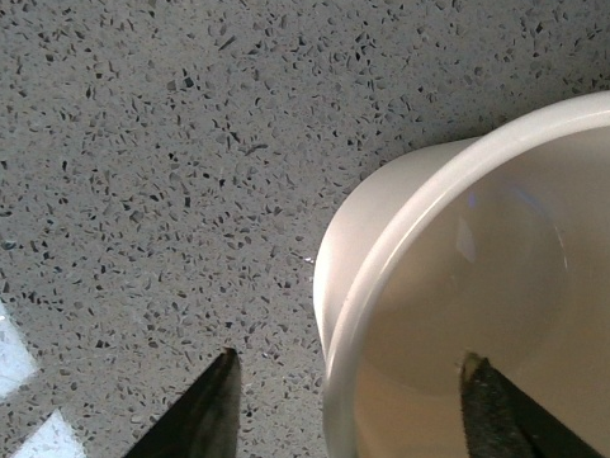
deeper of point column 331, row 374 and point column 245, row 345: Point column 245, row 345.
camera-to-point column 225, row 1 distance: 5.9 inches.
depth at point column 99, row 426: 6.3 inches.
point column 576, row 31 camera distance: 6.2 inches.
point column 571, row 81 distance to camera: 6.3 inches.
point column 199, row 33 distance from viewpoint: 5.9 inches.
dist point column 245, row 345 to point column 331, row 374: 3.6 inches.
